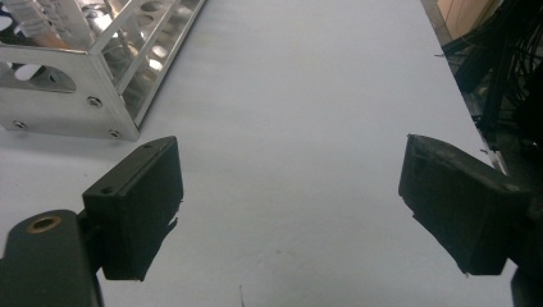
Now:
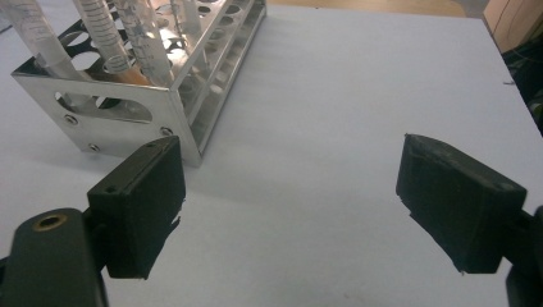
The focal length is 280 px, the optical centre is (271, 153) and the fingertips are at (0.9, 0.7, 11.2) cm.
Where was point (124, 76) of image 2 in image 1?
[39, 39]
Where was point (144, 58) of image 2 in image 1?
[56, 18]
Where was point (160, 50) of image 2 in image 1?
[74, 10]
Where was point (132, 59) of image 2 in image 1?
[50, 23]
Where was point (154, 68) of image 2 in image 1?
[71, 30]
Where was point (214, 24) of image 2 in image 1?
out of view
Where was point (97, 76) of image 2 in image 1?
[8, 39]
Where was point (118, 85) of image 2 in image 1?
[30, 48]
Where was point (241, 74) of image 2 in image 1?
[184, 51]
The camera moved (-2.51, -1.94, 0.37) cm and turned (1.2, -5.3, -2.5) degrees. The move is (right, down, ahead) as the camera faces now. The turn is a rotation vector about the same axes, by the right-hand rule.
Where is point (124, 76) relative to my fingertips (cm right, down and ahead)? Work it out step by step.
In image 1: (39, 39)
Lens distortion: small
Without the rotation = (39, 39) rotated by (-1.2, 5.3, 2.5) degrees = (86, 44)
Shift in x = 86 - 124 = -38 px
Pixels from centre = 86 - 271 = -185 px
Depth = (focal length · move right - pixels from centre · move ahead) / shift = (280 · (-2.51) - (-185) · 0.37) / (-38) = (-702.8 - (-68.45)) / (-38) = -634.35 / (-38) = 16.7 cm
Right of the camera = (x - centre x) · depth / focal length = (124 - 271) · 16.7 / 280 = -8.8 cm
Down from the camera = (y - centre y) · depth / focal length = (76 - 153) · 16.7 / 280 = -4.6 cm
From the fingertips = (right, down, depth) - fingertips = (-8.8, -4.6, 16.7) - (0.9, 0.7, 11.2) = (-9.7, -5.3, 5.5) cm
Is that point where the fingertips would close? no
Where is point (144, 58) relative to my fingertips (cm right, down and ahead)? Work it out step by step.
In image 1: (56, 18)
Lens distortion: small
Without the rotation = (56, 18) rotated by (-1.2, 5.3, 2.5) degrees = (102, 25)
Shift in x = 102 - 144 = -42 px
Pixels from centre = 102 - 271 = -169 px
Depth = (focal length · move right - pixels from centre · move ahead) / shift = (280 · (-2.51) - (-169) · 0.37) / (-42) = (-702.8 - (-62.53)) / (-42) = -640.27 / (-42) = 15.2 cm
Right of the camera = (x - centre x) · depth / focal length = (144 - 271) · 15.2 / 280 = -6.9 cm
Down from the camera = (y - centre y) · depth / focal length = (58 - 153) · 15.2 / 280 = -5.2 cm
From the fingertips = (right, down, depth) - fingertips = (-6.9, -5.2, 15.2) - (0.9, 0.7, 11.2) = (-7.8, -5.9, 4.0) cm
Is that point where the fingertips would close? no
